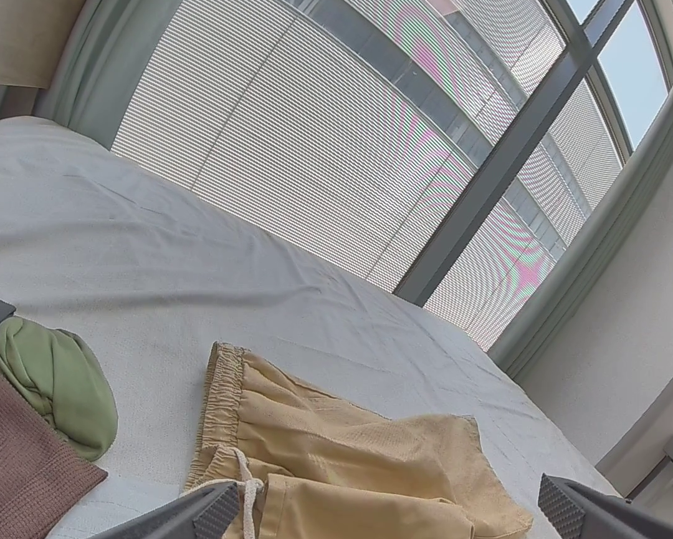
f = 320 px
[request] Tell me the distance from the camera to the point at x=529, y=329. Tell me briefly.
[reply] That's 180.6 centimeters.
[request] From where the camera sits, does the point at x=280, y=264 lie nearer than the point at x=128, y=221? Reply YES or NO.
[reply] NO
[request] is the point at x=118, y=132 closer than 53 centimeters to the camera
Reply YES or NO.
[reply] NO
